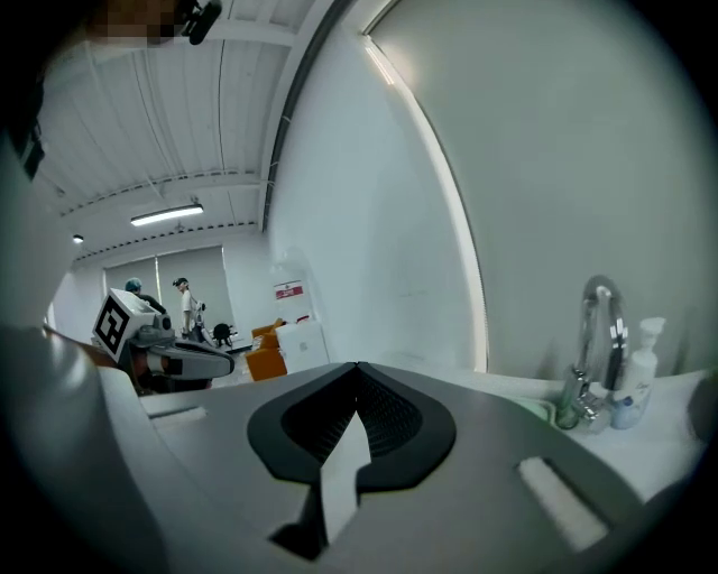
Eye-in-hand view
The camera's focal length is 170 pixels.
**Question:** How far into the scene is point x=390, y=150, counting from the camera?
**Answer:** 41.0 centimetres.

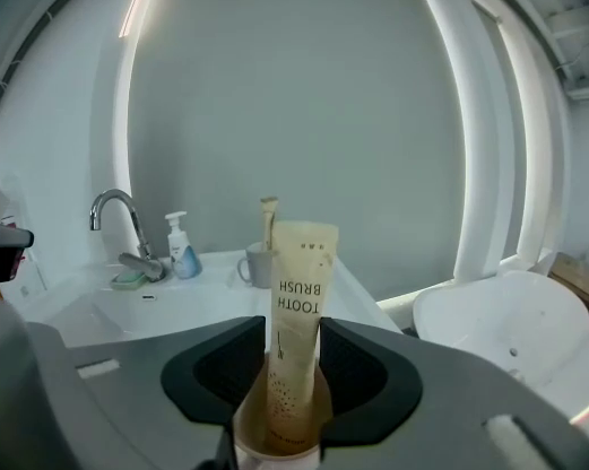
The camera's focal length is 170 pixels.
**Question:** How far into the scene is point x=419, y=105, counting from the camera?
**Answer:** 52.3 centimetres.

